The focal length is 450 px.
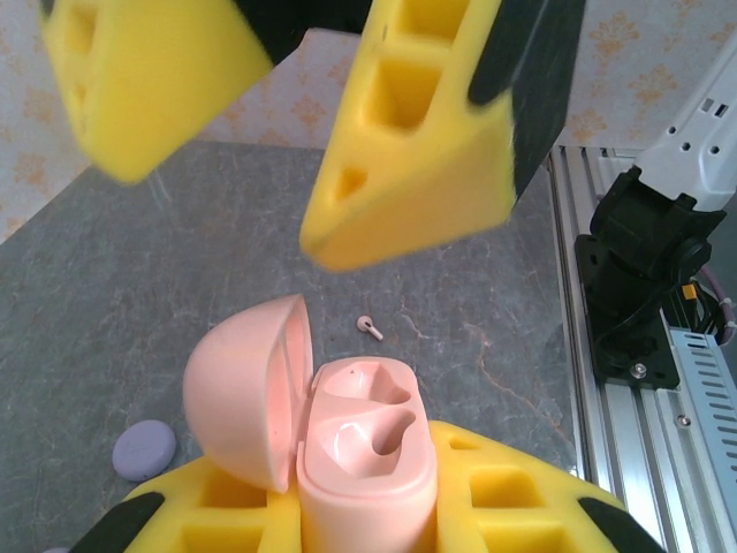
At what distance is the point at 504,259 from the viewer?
526 mm

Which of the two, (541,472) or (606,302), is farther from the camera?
(606,302)

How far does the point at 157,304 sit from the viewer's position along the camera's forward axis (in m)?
0.503

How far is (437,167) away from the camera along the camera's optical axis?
6.6cm

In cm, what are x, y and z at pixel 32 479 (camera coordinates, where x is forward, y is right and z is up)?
(37.4, -27.5, -16.8)

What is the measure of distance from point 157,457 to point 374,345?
0.214m

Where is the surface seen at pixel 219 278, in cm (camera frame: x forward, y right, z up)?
(52.8, -16.7, -0.1)

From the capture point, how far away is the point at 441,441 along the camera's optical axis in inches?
3.01

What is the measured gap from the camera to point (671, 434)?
0.375 metres

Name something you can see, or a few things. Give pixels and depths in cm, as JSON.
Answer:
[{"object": "pale pink charging case", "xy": [369, 451], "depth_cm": 7.2}]

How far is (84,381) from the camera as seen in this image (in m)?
0.437

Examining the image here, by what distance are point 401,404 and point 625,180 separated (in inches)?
14.61

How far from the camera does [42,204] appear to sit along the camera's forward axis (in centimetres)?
66.6

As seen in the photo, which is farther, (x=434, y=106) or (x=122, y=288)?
(x=122, y=288)

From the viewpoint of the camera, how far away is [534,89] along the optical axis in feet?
0.219

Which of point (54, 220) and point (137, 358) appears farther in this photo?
point (54, 220)

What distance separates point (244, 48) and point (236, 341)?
9.6cm

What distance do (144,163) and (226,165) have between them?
0.626 meters
